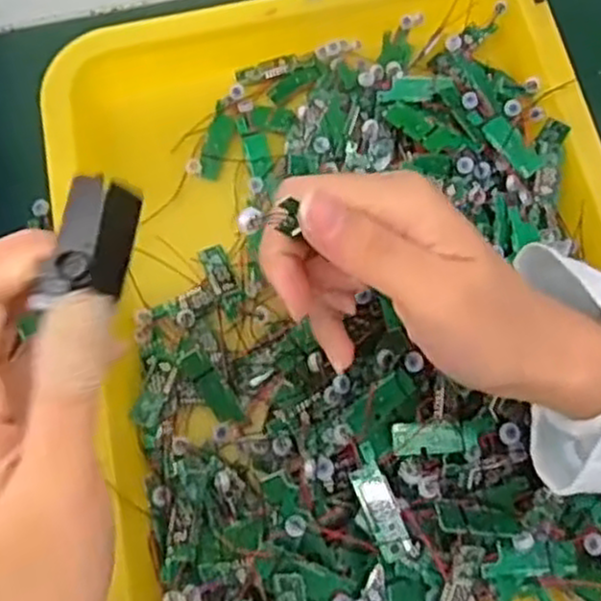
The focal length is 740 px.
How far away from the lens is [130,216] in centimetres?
23.9

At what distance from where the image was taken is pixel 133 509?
333mm

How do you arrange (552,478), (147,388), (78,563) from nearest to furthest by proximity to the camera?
(78,563), (552,478), (147,388)

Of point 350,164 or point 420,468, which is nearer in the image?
point 420,468

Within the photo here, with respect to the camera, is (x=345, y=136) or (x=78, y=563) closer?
(x=78, y=563)

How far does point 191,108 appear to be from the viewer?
1.257 feet

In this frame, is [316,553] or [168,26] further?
[168,26]

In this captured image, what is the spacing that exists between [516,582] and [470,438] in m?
0.06

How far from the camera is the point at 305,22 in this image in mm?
373

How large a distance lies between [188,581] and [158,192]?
17.6cm

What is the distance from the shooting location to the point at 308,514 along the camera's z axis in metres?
0.31

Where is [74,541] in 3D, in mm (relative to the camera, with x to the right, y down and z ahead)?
(-60, 62, 217)

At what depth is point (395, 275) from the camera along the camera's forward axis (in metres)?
0.22

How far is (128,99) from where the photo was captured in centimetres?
37.2

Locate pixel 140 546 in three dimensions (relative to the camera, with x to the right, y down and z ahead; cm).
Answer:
(-6.4, 9.7, 33.2)

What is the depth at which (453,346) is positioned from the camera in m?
0.23

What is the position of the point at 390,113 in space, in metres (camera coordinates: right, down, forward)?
(0.046, -0.096, 0.365)

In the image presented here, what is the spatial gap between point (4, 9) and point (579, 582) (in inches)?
15.95

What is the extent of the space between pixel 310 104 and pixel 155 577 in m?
0.23

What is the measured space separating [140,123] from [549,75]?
0.691 ft

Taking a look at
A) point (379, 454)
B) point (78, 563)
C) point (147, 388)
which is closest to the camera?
point (78, 563)

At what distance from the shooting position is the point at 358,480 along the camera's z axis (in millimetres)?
312

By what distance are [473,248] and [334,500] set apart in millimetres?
142
